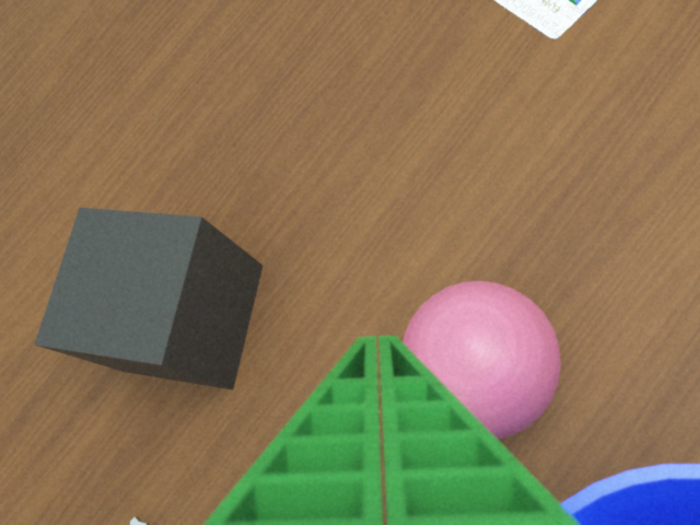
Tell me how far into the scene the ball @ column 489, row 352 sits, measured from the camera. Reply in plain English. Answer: The camera sees the ball @ column 489, row 352 at a depth of 21.5 cm.
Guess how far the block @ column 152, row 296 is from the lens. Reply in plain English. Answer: The block @ column 152, row 296 lies at roughly 25.6 cm from the camera.
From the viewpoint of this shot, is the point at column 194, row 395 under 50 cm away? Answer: yes
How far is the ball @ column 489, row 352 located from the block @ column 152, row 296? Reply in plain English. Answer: From the ball @ column 489, row 352 to the block @ column 152, row 296 it is 12.8 cm.
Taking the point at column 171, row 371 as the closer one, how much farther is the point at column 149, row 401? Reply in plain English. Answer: The difference in camera distance, the point at column 149, row 401 minus the point at column 171, row 371, is 4.5 cm.
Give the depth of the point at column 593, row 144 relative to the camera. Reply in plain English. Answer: The camera is separated from the point at column 593, row 144 by 28.7 cm.
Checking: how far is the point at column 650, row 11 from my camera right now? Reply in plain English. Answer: The point at column 650, row 11 has a depth from the camera of 29.9 cm.
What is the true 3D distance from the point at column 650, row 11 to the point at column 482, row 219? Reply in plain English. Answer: A string stretched from the point at column 650, row 11 to the point at column 482, row 219 would measure 12.2 cm.
